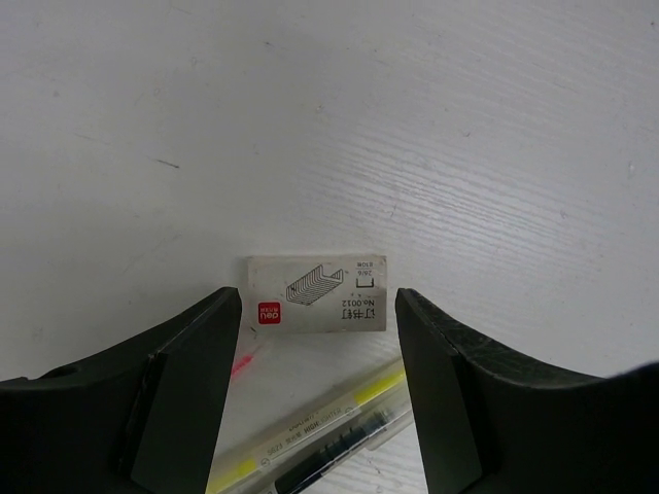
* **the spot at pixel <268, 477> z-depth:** 172mm
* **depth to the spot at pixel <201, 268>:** 169mm
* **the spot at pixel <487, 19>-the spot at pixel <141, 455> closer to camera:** The spot at pixel <141, 455>
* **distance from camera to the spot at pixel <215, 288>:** 170mm
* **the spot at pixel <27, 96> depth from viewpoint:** 162mm
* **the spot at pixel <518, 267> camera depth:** 180mm
